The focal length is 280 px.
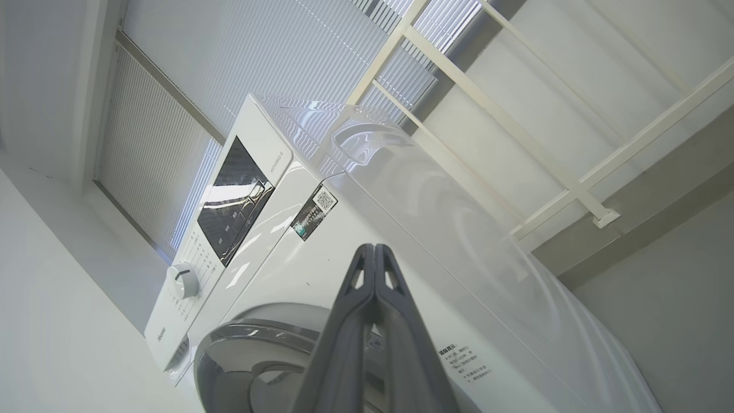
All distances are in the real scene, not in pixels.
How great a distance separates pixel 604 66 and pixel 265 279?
1.144 meters

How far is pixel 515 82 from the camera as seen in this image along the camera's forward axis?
0.982 meters

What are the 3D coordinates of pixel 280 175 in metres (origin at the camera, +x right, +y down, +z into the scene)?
(-0.096, -0.032, 0.311)

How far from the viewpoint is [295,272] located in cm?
32.7

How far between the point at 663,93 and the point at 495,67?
1.639ft

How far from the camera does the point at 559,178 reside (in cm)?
99.3

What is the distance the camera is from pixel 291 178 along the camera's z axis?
30.4 cm

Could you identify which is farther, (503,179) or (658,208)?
(503,179)

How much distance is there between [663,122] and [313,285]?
114.8 centimetres

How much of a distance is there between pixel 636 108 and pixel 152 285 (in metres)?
2.251

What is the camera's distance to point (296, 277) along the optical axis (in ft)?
1.076

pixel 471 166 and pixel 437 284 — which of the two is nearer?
pixel 437 284

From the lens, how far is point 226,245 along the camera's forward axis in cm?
37.7

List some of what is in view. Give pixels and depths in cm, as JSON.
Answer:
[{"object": "pale wall", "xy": [547, 77], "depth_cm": 94.7}]

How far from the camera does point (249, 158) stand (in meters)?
0.332

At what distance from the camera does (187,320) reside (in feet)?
1.483

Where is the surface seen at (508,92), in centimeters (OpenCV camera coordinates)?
(49.0, -39.0, 99.4)
